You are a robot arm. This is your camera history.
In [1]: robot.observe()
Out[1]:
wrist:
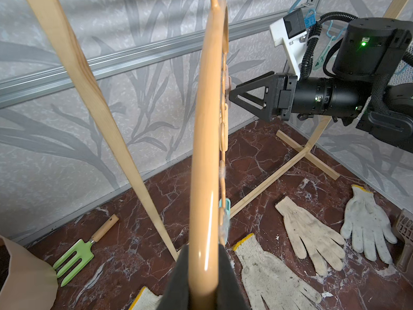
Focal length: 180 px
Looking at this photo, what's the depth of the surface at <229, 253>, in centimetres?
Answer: I'd estimate 50.8 centimetres.
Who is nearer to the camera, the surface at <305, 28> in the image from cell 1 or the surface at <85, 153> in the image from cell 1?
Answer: The surface at <305, 28> in the image from cell 1 is nearer the lens.
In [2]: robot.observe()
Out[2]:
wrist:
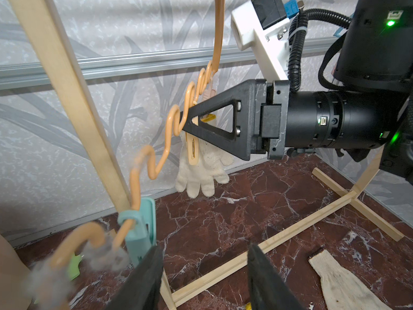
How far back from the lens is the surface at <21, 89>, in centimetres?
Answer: Looks like 32.8 centimetres.
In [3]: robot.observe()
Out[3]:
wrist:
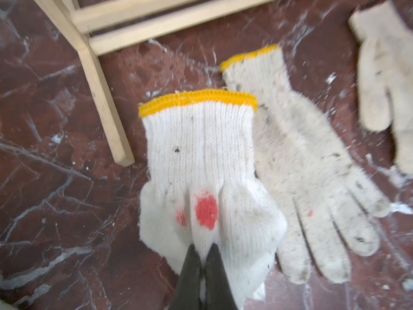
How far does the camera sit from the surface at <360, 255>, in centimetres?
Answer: Estimated at 18.7 centimetres.
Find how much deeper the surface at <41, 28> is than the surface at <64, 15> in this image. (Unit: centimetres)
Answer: About 5.8 centimetres further away.
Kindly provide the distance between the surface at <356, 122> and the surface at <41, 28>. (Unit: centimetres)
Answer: Straight line: 39.9 centimetres.
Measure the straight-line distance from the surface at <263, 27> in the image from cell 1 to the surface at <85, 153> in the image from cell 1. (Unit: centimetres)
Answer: That's roughly 62.9 centimetres.
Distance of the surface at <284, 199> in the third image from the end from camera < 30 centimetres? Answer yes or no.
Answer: no
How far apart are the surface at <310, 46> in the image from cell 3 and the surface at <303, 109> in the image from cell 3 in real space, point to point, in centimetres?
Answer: The distance is about 9.1 centimetres.
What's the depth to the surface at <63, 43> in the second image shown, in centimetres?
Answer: It's 8.2 centimetres away.
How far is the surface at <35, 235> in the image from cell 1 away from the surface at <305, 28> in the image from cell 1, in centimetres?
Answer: They're about 81.5 centimetres apart.
